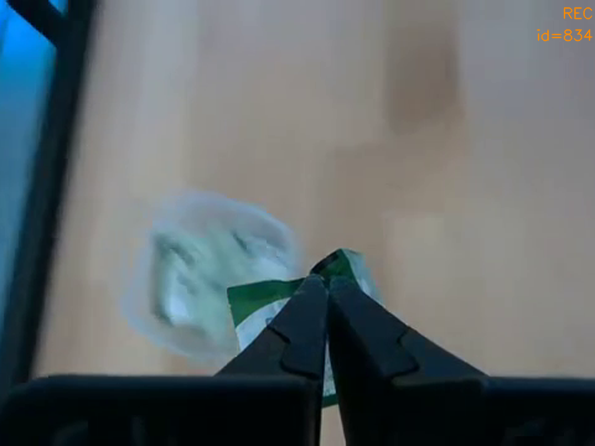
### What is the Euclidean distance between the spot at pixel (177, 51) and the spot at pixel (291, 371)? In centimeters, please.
31.1 centimetres

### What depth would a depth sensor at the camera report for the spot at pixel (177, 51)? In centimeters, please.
31.1 centimetres

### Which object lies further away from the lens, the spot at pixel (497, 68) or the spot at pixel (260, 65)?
the spot at pixel (260, 65)

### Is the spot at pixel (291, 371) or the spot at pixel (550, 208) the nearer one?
the spot at pixel (291, 371)

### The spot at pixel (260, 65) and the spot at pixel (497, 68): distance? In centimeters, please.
15.8 centimetres

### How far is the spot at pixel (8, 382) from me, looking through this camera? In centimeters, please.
25.3 centimetres

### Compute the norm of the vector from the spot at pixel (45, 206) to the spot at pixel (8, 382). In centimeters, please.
12.0 centimetres

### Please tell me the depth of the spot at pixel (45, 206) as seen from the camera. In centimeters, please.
28.4 centimetres

